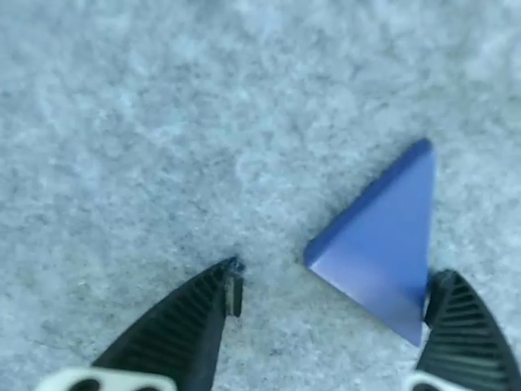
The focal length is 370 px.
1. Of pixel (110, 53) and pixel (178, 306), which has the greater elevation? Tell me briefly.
It's pixel (178, 306).
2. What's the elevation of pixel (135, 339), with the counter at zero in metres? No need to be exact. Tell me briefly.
Its height is 0.03 m.
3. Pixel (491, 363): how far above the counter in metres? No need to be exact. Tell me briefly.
It's 0.04 m up.
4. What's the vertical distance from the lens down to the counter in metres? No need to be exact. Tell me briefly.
The camera is at 0.09 m.
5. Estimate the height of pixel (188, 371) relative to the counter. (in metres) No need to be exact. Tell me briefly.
Its height is 0.04 m.
